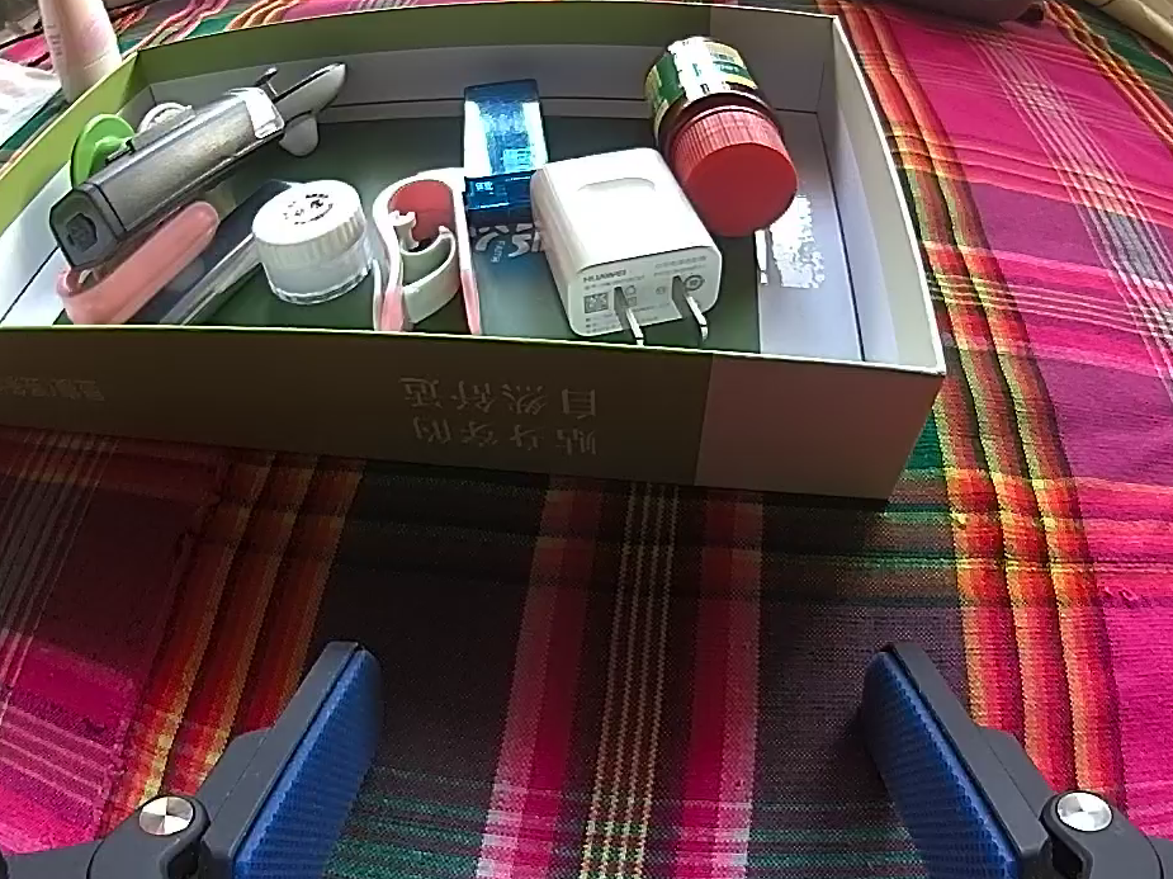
[request] To pass between the black shaver and the white charger without going around either, which side of the black shaver should the fingers skim past, left or right?
[reply] right
[request] After a 180-degree roll of the camera about its lens axis, is the white charger pictured to the left or right of the black shaver?
[reply] left
[request] If a robot asked for the item further right, in the camera's view, chose wrongly, which did it take, the white jar or the red-capped bottle located at x=724, y=137?
[reply] the white jar
[request] Which half of a non-mirrored copy of this photo contains the white jar, left or right?
[reply] left
